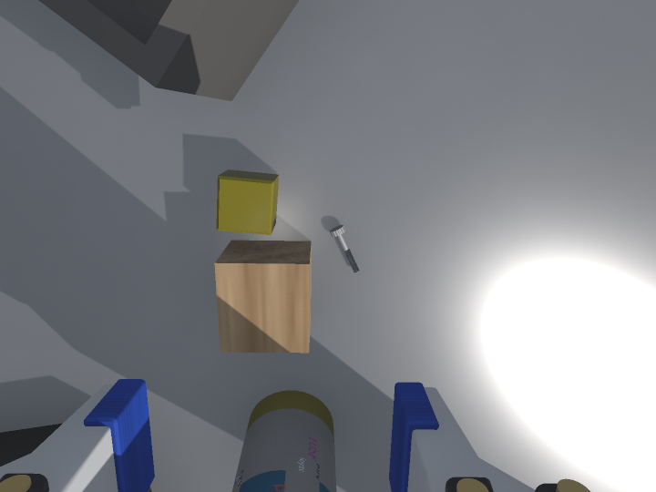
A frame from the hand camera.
What's the forward offset of the spot at x=304, y=235 from the fingertips along the tool axis?
0.115 m
What's the forward offset of the bolt from the fingertips along the tool axis?
0.111 m
What's the forward offset of the block at pixel x=247, y=201 from the fingertips along the tool axis?
0.091 m
What's the forward offset of the block at pixel x=264, y=296 from the fingertips along the tool axis?
0.083 m
What's the forward offset of the spot at x=270, y=317 from the fingertips along the tool axis?
0.083 m
What's the forward offset of the spot at x=512, y=123 from the fingertips along the tool axis?
0.113 m
To aim straight at the block at pixel x=247, y=201, how far up or down in the gripper frame should the gripper travel?
0.040 m up
left/right + up/down from the gripper axis to the bolt
0.022 m right / 0.016 m up
